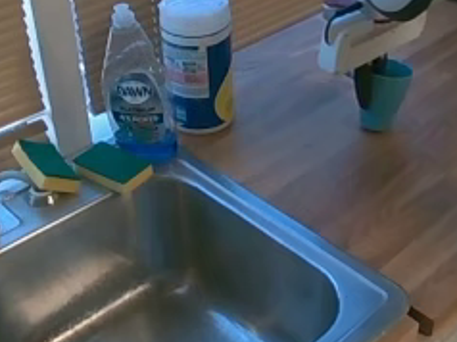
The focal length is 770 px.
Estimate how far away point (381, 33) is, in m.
1.108
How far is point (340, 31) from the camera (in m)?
1.048
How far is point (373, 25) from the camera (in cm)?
108.7
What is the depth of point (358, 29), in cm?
106.6
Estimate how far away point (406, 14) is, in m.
0.923
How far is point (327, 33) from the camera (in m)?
1.050
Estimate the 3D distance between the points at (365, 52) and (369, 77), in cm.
6.1
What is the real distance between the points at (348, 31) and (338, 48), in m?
0.027
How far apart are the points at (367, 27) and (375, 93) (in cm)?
13.8
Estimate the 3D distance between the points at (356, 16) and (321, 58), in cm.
7.6
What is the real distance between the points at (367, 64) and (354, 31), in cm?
8.7
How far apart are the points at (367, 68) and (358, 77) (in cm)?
3.1
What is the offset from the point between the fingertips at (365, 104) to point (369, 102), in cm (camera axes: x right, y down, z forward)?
0.4, -0.3, -1.6
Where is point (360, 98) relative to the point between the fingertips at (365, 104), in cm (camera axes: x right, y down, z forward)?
-1.0, -0.9, -1.1
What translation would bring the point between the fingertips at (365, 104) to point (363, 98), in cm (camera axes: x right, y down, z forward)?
-0.6, -0.9, -1.9
